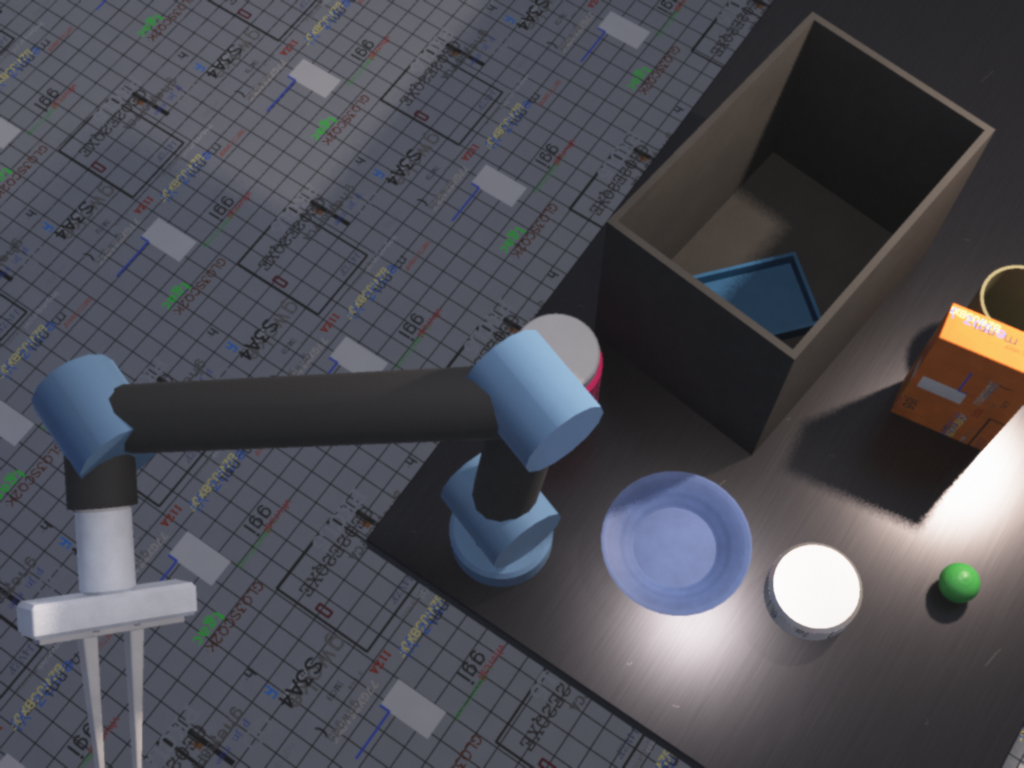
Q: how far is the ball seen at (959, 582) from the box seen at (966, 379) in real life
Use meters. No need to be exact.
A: 0.2
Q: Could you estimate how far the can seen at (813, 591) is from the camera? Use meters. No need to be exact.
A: 1.2
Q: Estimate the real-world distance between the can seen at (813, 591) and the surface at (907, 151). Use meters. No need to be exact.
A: 0.4
